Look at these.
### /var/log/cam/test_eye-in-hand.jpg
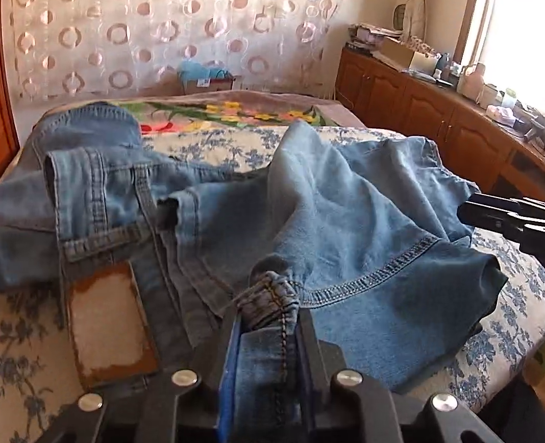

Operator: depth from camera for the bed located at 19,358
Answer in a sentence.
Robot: I'd say 16.4 centimeters.
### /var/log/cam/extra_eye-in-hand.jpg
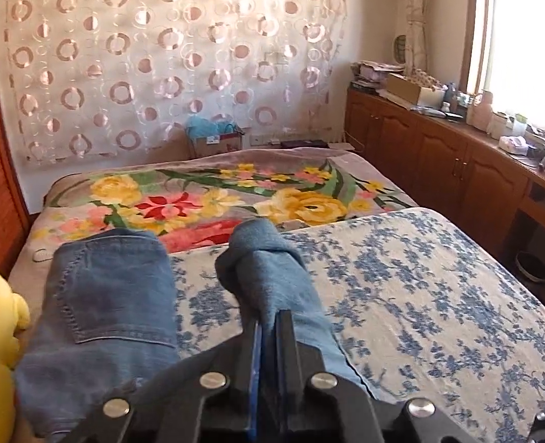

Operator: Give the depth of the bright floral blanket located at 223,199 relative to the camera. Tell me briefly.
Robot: Close to 113.8 centimeters.
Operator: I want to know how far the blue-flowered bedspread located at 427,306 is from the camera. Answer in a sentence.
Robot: It's about 36.6 centimeters away.
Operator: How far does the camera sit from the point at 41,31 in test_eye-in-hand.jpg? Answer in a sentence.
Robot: The point at 41,31 in test_eye-in-hand.jpg sits about 129.0 centimeters away.
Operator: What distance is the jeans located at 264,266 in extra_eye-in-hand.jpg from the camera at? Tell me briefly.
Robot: 13.7 centimeters, roughly.
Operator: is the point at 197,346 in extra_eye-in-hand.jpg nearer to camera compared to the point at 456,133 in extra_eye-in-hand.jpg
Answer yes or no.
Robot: Yes
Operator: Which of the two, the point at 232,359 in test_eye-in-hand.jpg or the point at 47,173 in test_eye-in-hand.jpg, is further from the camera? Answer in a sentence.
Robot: The point at 47,173 in test_eye-in-hand.jpg is farther.
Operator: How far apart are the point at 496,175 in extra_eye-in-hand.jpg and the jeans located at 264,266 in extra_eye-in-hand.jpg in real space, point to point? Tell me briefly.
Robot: Just about 153.6 centimeters.
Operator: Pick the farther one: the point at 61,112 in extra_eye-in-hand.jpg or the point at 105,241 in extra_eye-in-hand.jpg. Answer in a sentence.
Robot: The point at 61,112 in extra_eye-in-hand.jpg sits farther back.
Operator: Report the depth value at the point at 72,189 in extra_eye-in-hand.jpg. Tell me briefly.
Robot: 110.7 centimeters.
